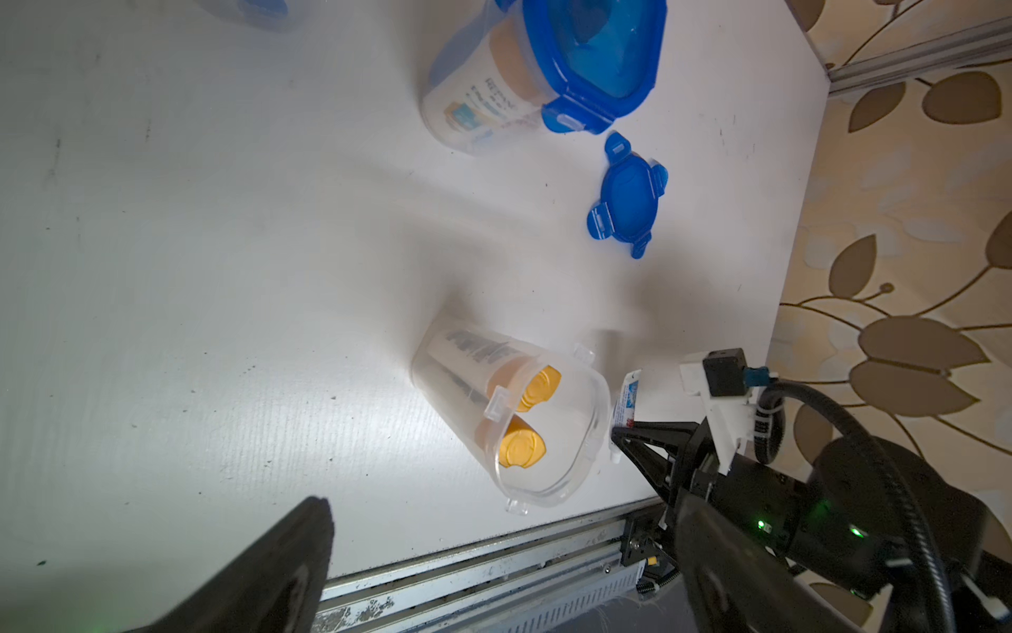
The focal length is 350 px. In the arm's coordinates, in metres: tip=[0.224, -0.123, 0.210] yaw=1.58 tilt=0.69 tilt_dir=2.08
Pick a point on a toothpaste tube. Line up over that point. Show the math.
Toothpaste tube: pixel (629, 396)
Spot straight below the gripper: (344, 355)
Gap right in the picture ≈ 0.308 m
Gap up in the picture ≈ -0.093 m
Picture right, in the arm's axes = (cos(yaw), sin(yaw)) = (cos(1.58), sin(1.58)) = (-0.009, 1.000)
Picture up, in the arm's axes = (-sin(yaw), cos(yaw)) = (-1.000, -0.009)
Move = gap right × picture right + gap up × picture up = 0.308 × (-0.009, 1.000) + (-0.093) × (-1.000, -0.009) = (0.090, 0.309) m
New position = tip + move = (0.224, -0.123) + (0.090, 0.309) = (0.314, 0.186) m
Distance to move = √(0.090² + 0.309²) = 0.322 m
Already lined up (within 0.02 m)? 0.322 ≥ 0.02, so no
